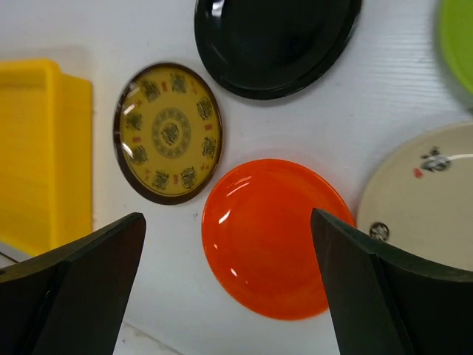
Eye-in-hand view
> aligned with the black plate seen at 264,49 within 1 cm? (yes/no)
No.
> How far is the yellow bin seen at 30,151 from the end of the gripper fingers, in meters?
0.448
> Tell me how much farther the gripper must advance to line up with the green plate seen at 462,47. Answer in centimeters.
11.1
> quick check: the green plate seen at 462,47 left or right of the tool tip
right
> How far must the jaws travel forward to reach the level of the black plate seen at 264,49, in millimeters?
175
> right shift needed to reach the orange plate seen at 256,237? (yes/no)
Yes.
